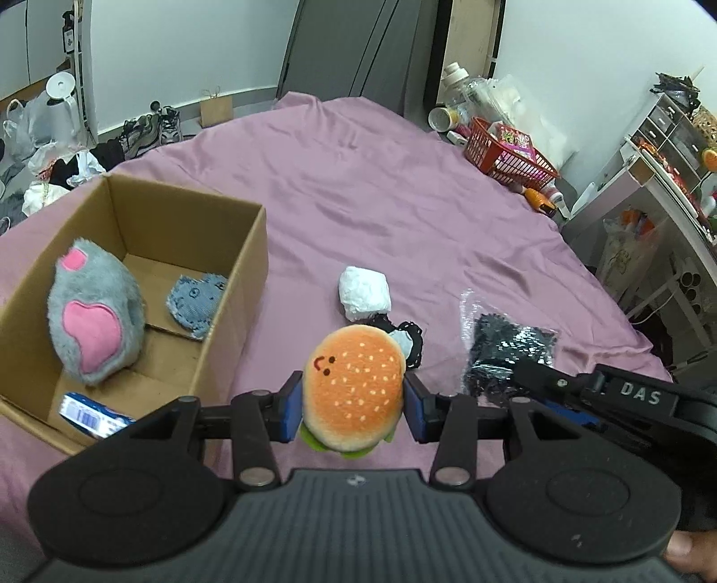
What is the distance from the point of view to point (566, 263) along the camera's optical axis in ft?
1.490

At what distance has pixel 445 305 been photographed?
1.100ft

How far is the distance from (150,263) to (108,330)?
0.123m

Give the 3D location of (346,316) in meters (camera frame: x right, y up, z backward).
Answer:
(-0.008, -0.016, -0.299)

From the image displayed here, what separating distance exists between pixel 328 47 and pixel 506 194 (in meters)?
1.124

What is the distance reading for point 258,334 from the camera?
0.270m

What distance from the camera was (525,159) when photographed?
52.6 cm

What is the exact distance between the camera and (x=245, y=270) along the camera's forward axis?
203mm

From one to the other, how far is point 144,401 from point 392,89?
124.3cm

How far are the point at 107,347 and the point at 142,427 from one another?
0.478 feet

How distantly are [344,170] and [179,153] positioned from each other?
0.222m

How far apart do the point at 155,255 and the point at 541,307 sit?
443 mm

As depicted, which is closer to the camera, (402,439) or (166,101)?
(402,439)

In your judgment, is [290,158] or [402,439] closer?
[402,439]

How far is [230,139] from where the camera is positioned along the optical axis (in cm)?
40.1

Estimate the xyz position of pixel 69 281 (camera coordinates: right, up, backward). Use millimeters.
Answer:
(-189, 12, -161)

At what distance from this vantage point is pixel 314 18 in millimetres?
1054

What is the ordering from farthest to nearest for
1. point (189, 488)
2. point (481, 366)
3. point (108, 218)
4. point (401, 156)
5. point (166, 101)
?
point (166, 101)
point (401, 156)
point (108, 218)
point (481, 366)
point (189, 488)

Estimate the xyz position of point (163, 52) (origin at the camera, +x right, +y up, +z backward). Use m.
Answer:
(-0.711, 0.913, -0.823)

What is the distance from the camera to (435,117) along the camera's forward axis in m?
0.687

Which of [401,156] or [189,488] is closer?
[189,488]

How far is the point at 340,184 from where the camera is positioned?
1.319ft

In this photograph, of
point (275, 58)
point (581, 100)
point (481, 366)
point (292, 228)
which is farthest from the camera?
point (275, 58)
